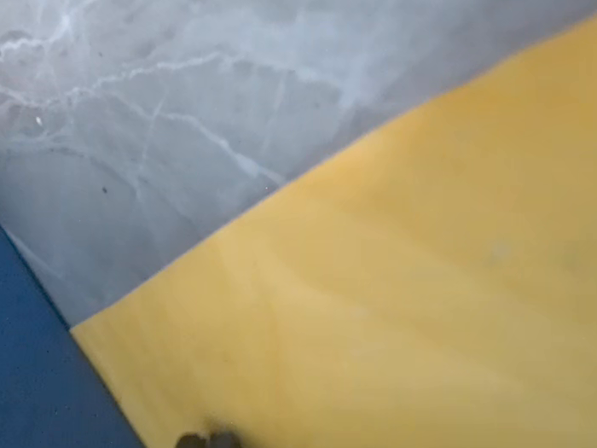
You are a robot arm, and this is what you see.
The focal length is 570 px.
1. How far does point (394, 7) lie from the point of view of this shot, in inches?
2.5 inches.
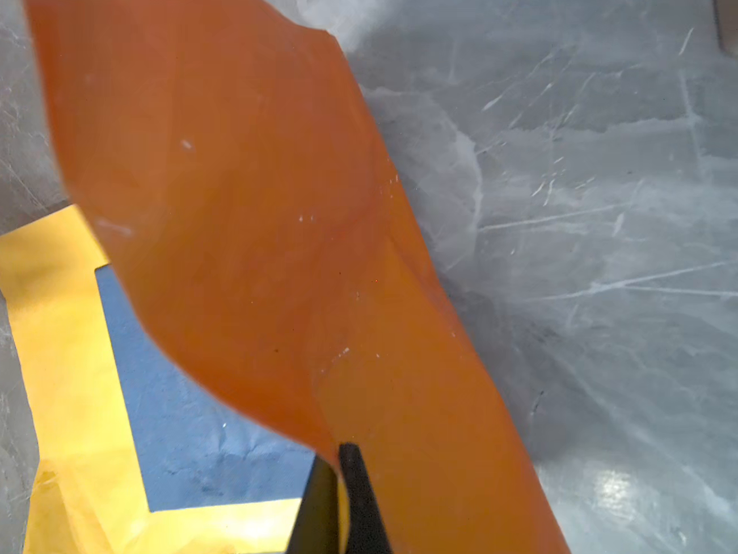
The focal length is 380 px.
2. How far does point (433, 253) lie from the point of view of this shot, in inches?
9.0 inches.
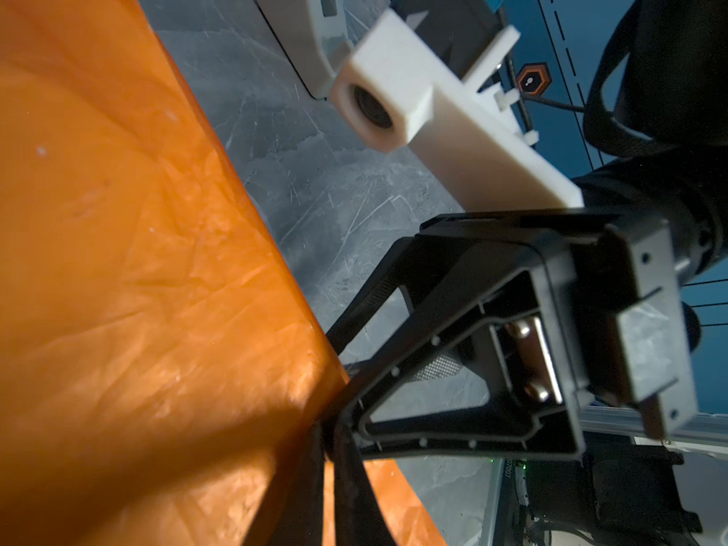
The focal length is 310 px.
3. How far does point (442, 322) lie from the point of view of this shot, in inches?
3.9 inches.
